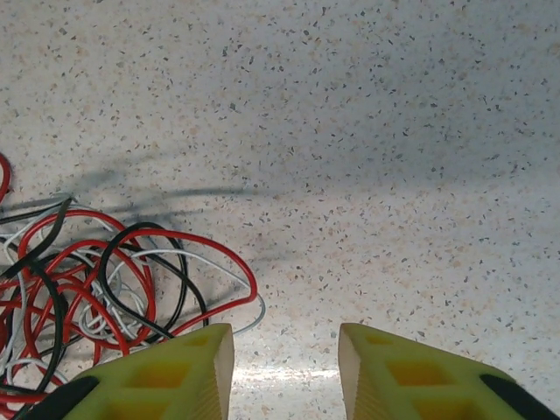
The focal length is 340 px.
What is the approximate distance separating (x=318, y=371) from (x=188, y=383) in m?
0.156

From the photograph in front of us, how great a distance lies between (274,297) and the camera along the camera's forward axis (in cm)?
20.0

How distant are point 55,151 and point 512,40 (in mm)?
270

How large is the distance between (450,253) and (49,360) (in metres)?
0.248

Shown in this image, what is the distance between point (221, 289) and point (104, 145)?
4.32 inches

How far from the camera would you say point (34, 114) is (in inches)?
8.01

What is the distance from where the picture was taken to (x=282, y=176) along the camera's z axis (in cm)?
19.7

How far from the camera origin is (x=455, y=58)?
0.621ft

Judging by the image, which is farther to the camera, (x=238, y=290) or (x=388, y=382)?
(x=238, y=290)

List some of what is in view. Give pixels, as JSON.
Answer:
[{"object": "cables", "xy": [96, 289]}]

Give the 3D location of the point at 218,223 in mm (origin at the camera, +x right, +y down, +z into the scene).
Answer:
(-37, 6, 200)

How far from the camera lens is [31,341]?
20.1 cm

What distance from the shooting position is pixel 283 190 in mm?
197

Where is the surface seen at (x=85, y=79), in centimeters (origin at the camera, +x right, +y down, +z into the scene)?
(-11.6, -8.0, 20.1)

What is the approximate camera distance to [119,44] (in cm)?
19.9

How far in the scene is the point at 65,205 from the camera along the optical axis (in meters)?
0.192

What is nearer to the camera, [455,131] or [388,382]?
[388,382]
